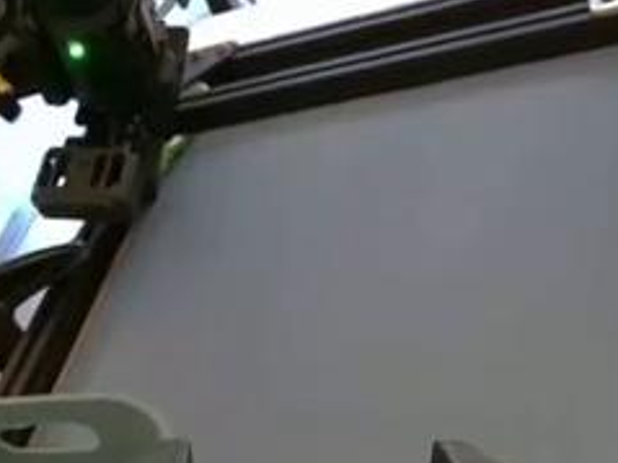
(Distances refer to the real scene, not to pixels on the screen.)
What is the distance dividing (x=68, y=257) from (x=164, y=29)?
13.5 cm

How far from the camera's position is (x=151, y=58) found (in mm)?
459

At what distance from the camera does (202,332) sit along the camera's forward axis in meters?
0.411

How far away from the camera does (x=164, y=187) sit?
0.526m

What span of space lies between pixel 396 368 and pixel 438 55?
22.2 cm

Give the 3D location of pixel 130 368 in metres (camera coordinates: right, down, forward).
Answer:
(-0.089, 0.068, 0.408)

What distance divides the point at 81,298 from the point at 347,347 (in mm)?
167

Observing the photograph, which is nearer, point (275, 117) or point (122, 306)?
point (122, 306)

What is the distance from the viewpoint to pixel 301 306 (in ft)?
1.320

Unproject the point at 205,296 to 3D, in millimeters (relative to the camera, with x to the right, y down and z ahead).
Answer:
(-54, 34, 431)

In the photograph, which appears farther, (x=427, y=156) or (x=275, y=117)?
(x=275, y=117)

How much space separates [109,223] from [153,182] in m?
0.037

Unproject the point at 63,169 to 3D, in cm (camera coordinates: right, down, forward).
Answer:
(-13.4, -3.3, 45.2)

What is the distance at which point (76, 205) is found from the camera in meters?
0.447

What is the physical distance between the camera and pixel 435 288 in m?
0.383

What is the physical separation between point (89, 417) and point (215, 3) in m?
1.975

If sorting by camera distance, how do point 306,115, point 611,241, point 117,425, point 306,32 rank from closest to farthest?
point 117,425 < point 611,241 < point 306,115 < point 306,32

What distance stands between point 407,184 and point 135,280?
15.6 centimetres

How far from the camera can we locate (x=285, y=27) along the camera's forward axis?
23.78 inches

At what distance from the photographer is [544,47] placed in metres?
0.489

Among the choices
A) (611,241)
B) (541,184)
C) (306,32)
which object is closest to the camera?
(611,241)

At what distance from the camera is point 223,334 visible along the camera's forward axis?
0.404m

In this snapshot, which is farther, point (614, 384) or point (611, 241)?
point (611, 241)
